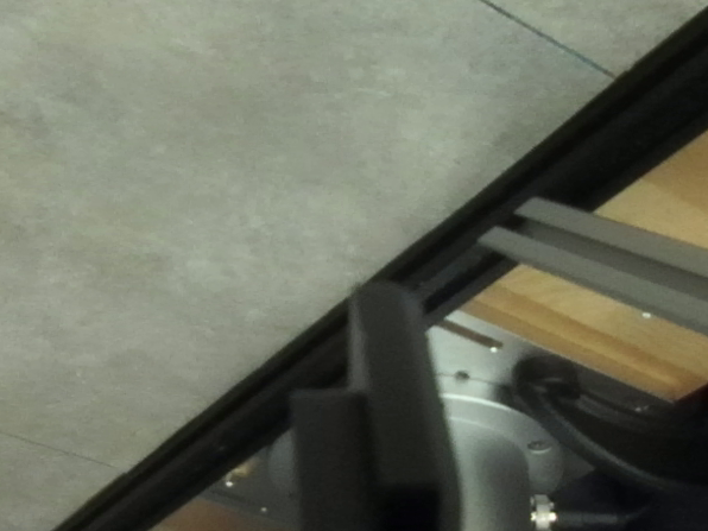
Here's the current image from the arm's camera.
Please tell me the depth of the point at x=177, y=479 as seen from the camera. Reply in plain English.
Maybe 550 mm.
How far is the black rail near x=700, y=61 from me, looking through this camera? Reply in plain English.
Approximately 350 mm.
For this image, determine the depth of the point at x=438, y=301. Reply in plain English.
Around 444 mm.
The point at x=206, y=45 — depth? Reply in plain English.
I'd estimate 366 mm.
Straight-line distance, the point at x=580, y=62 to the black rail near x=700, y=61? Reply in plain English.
Roughly 35 mm in a straight line.
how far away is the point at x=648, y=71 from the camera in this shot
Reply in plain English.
It's roughly 370 mm from the lens.
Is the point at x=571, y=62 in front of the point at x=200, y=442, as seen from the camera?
Yes.
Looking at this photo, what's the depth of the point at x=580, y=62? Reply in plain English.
That's 369 mm.
